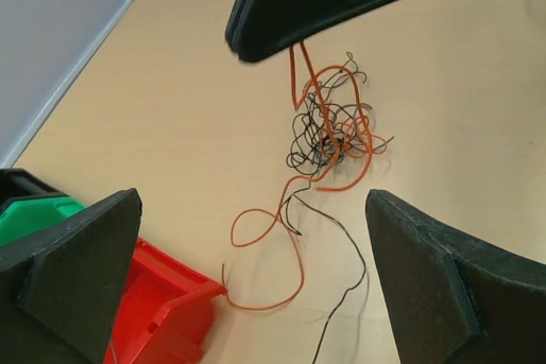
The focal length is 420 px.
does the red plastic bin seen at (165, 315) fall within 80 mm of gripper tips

no

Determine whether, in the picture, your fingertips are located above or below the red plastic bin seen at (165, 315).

above

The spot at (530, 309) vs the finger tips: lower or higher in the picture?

lower

